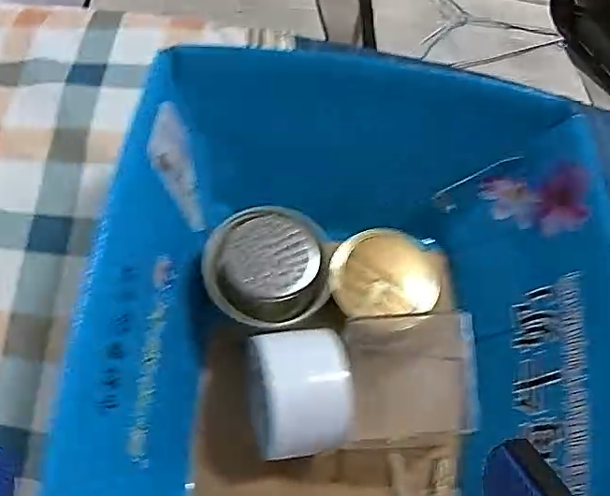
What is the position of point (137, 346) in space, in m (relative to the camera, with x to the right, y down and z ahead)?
(-0.078, 0.046, 0.258)

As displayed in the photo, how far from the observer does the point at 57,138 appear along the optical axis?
389mm

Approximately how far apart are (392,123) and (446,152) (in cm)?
4.0

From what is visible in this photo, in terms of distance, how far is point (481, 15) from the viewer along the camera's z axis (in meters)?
1.009

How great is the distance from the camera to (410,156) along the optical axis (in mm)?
342

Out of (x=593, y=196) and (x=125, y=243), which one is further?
(x=593, y=196)

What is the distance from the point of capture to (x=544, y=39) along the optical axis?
1010 mm

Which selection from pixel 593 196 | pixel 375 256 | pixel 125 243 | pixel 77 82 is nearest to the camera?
pixel 125 243

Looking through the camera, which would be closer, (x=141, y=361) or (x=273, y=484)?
(x=141, y=361)

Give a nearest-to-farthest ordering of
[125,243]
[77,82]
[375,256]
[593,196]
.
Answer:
[125,243], [593,196], [375,256], [77,82]

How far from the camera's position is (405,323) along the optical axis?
0.323m

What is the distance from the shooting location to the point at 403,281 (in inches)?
13.12

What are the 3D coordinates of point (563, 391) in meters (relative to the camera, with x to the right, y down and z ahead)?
(0.140, 0.074, 0.277)

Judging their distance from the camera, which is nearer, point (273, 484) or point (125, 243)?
point (125, 243)

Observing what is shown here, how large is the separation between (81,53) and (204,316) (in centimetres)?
25.7

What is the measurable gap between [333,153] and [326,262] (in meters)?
0.072

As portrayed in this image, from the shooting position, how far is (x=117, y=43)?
44.0 cm

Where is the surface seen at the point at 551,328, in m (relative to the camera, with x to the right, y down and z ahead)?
(0.139, 0.044, 0.299)

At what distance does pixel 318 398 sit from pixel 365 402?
0.072m

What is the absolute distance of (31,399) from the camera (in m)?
0.304

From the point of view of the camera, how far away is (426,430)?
12.88 inches

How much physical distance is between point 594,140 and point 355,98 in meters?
0.275

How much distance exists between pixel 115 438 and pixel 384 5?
37.01 inches
